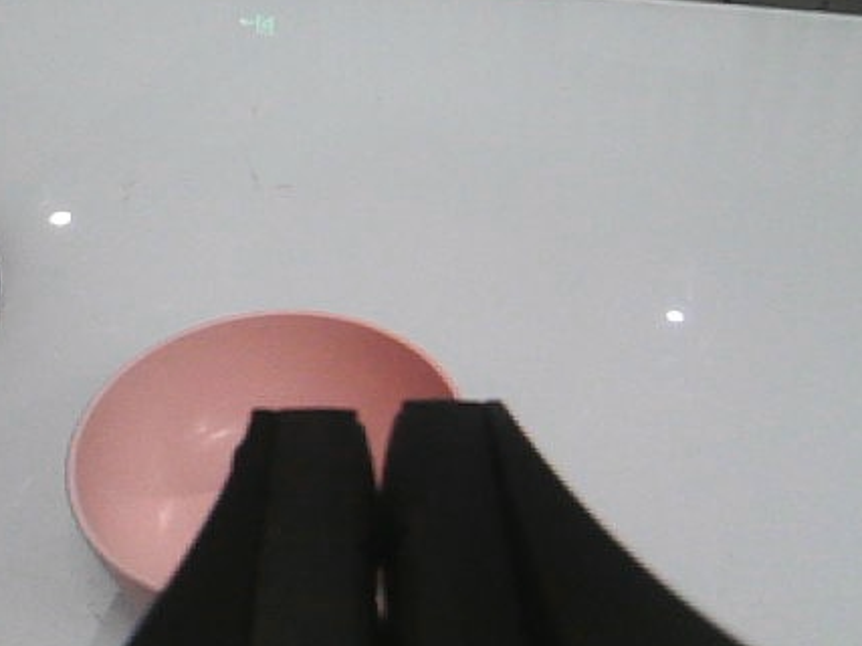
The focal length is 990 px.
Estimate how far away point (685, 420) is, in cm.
42.1
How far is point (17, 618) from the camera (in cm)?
34.5
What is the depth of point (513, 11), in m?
0.828
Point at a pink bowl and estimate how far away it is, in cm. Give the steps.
Pixel: (156, 439)
Opposite edges: (75, 512), (398, 337)
Span in pixels = √((398 − 75)² + (512 − 337)²) = 367 px
Real span ≈ 13.4 cm
Depth = focal length × real span / span in pixels = 990 × 13.4 / 367 = 36.1 cm
